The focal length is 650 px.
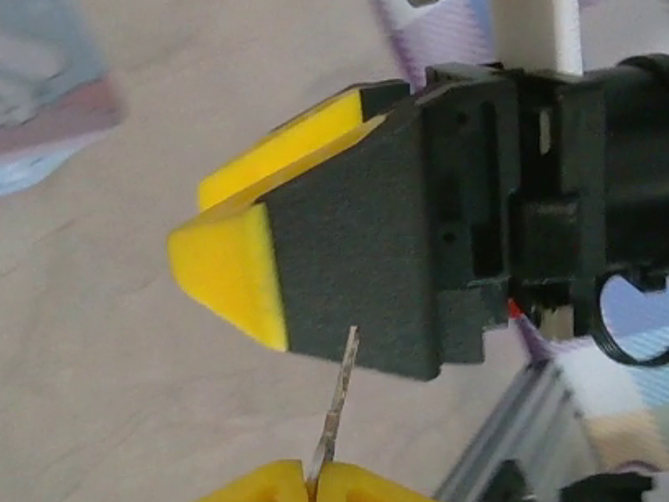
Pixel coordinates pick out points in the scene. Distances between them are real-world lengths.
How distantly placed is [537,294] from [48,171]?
0.813 ft

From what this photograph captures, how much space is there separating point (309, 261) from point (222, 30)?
1.316 feet

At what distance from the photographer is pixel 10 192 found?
0.31m

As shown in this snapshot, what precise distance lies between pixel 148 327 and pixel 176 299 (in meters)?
0.03

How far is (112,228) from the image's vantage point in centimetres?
35.1

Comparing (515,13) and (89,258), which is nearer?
(515,13)

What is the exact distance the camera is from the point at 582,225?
137mm

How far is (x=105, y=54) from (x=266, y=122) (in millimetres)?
139

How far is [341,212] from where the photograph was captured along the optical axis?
0.438ft

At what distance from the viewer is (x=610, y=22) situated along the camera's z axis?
674 millimetres

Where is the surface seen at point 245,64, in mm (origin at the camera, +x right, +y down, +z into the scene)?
(-70, -144, 498)

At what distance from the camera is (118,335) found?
1.092 ft

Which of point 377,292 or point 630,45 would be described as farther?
point 630,45

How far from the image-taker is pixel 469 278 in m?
0.14

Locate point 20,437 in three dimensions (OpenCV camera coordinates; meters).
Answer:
(-0.139, 0.082, 0.277)

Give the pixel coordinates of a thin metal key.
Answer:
[335, 410]

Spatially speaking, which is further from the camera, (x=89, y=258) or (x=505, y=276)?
(x=89, y=258)

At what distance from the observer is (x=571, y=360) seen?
78.3 cm
